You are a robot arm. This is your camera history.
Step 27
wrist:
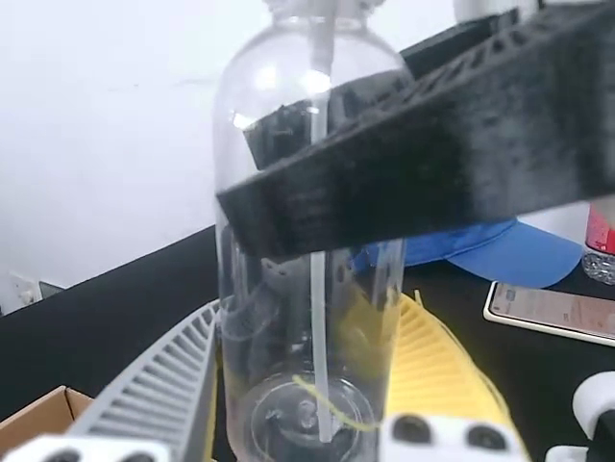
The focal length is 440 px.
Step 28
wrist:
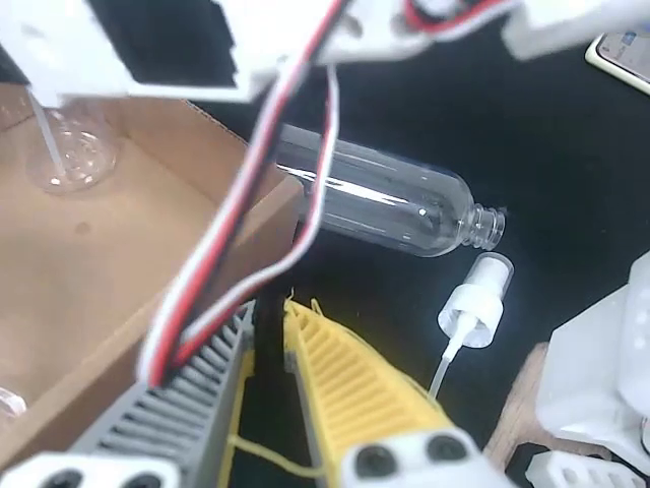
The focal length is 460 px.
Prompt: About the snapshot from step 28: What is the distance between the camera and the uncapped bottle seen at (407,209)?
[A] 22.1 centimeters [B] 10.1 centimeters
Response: [A]

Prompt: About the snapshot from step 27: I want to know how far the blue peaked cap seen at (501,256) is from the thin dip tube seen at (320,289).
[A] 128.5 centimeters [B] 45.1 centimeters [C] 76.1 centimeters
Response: [B]

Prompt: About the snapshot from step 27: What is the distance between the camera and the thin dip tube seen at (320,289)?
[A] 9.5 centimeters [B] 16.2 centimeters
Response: [A]

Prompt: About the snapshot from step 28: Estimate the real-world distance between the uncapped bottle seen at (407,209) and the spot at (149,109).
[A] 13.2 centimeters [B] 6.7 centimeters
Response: [A]

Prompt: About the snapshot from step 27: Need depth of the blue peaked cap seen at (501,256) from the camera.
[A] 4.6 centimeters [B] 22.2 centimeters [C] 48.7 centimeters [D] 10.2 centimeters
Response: [C]

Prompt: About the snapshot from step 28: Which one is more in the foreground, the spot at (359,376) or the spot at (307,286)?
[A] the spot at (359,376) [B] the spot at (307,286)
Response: [A]

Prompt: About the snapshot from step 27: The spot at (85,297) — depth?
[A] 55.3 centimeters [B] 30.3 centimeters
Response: [A]

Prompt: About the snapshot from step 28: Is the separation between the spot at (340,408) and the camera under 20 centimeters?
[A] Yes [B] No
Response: [A]

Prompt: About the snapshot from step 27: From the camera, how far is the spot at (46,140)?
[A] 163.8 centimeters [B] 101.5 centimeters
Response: [B]

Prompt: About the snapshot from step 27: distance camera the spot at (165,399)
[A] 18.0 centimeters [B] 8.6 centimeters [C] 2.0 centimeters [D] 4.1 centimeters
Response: [B]

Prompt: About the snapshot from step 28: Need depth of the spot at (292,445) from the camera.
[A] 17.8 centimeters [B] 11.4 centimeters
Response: [A]

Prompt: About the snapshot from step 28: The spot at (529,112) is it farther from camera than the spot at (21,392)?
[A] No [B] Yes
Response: [B]

